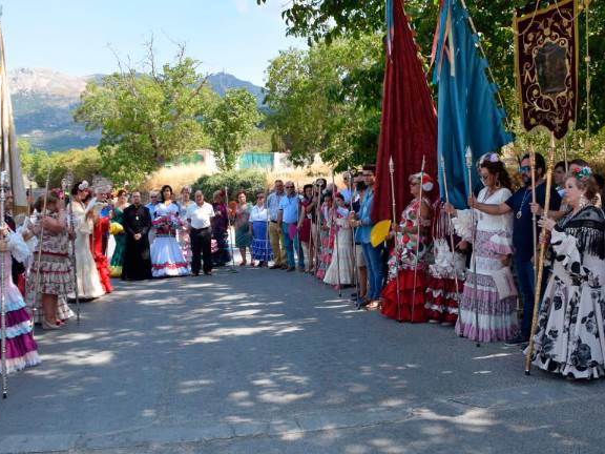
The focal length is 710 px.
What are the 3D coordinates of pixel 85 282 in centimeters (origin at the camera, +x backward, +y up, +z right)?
(-1177, -91, -358)

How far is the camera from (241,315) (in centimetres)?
1003

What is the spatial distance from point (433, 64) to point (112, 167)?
1292 inches

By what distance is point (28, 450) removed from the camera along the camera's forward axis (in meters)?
4.97

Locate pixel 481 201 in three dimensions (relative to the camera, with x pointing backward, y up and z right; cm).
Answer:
(-797, 29, 200)

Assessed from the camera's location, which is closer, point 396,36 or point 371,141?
point 396,36

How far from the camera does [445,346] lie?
7763 millimetres

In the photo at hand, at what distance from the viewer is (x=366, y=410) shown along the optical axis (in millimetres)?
5601

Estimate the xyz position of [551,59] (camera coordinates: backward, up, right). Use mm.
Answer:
(-7098, 1669, 2485)

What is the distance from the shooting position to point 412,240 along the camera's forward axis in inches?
370

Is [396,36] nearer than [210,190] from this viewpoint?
Yes

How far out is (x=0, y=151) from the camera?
7204 mm

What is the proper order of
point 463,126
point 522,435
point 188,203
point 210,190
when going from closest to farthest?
point 522,435 → point 463,126 → point 188,203 → point 210,190

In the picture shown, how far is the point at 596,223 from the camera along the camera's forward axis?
244 inches

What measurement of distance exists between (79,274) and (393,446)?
8212 millimetres

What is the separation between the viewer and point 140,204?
14434mm

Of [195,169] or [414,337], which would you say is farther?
[195,169]

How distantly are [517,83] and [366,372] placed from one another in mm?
3341

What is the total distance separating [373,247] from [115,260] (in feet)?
24.3

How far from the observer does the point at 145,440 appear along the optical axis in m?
5.09

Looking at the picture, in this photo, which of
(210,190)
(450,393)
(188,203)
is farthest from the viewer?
(210,190)

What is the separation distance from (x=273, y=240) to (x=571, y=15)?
1055cm

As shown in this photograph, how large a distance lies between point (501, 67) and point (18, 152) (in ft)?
26.8
